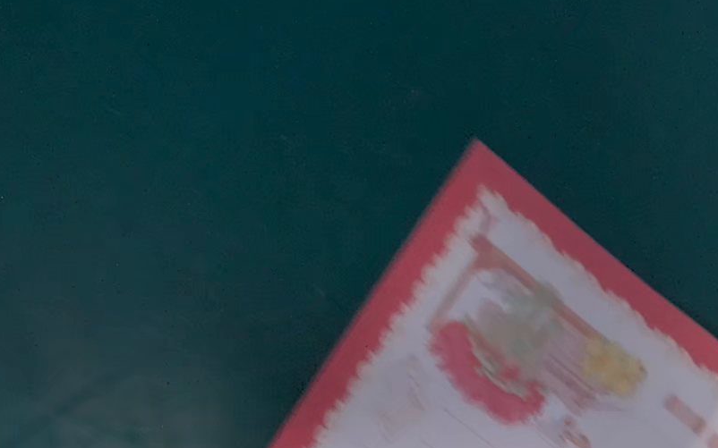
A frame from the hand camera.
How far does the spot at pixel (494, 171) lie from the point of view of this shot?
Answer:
14.8 cm.
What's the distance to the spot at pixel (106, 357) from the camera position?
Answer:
14.6 cm.
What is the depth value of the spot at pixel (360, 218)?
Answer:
14.8 cm.
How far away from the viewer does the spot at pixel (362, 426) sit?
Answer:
14.2 cm.
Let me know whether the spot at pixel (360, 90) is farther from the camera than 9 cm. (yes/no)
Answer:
Yes.
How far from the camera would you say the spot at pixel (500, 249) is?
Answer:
14.6 cm.
